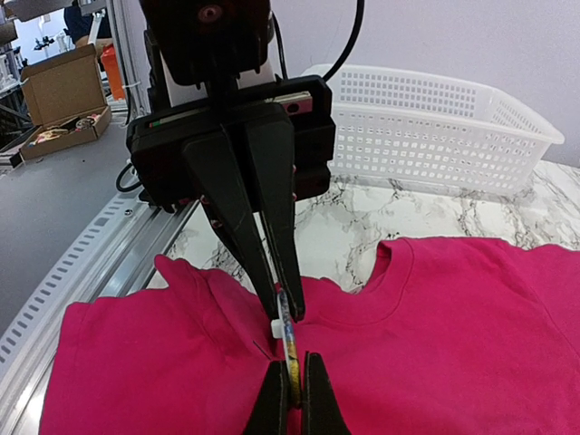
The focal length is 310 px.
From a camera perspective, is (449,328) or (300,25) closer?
(449,328)

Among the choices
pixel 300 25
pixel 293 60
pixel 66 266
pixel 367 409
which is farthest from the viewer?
pixel 293 60

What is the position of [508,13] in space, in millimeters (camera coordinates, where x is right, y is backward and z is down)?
(394, -362, -352)

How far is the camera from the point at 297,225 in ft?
1.060

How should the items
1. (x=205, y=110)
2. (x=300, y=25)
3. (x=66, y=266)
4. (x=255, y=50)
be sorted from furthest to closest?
1. (x=300, y=25)
2. (x=66, y=266)
3. (x=205, y=110)
4. (x=255, y=50)

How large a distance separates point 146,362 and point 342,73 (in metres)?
0.512

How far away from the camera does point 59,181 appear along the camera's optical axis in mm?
429

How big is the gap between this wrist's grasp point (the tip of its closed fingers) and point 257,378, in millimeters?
108

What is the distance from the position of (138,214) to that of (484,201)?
1.424 feet

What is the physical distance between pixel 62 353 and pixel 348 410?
0.227 meters

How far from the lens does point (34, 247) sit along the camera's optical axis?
1.000 ft

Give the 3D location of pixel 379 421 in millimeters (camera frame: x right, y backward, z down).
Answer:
(62, -164, 132)

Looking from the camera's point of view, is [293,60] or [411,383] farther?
[293,60]

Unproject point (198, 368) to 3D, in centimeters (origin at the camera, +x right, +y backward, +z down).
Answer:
(-5.9, -19.6, 10.7)

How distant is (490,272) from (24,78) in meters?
0.923

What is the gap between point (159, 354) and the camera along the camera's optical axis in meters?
0.205

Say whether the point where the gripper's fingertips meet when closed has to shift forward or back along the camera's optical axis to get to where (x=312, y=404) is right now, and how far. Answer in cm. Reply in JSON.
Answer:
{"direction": "back", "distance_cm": 2.8}

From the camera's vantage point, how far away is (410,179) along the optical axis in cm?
36.3

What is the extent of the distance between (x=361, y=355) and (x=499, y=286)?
150 mm

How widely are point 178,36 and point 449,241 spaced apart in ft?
0.936

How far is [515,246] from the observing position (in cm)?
26.6

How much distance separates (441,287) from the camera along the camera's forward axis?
24.0 cm

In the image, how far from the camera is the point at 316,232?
0.315 metres

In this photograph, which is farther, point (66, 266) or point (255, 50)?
point (66, 266)

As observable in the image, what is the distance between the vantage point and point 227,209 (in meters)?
0.115

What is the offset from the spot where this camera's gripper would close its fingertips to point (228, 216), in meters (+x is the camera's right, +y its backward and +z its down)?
(-0.021, -0.021, -0.052)

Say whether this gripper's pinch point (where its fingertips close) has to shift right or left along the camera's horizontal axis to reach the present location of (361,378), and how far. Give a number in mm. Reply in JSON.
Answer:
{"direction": "right", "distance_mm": 52}
